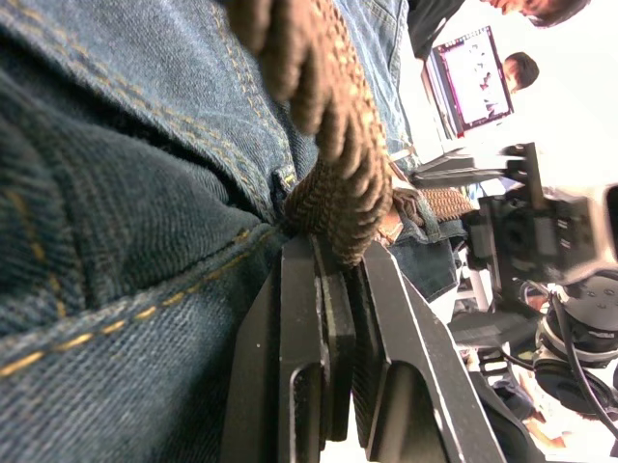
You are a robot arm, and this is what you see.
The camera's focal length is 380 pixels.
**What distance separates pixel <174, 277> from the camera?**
7.1 cm

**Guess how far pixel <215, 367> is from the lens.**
7.6 cm

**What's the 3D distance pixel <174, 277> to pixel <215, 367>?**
2.1 cm

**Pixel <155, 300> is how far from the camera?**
6.7 cm

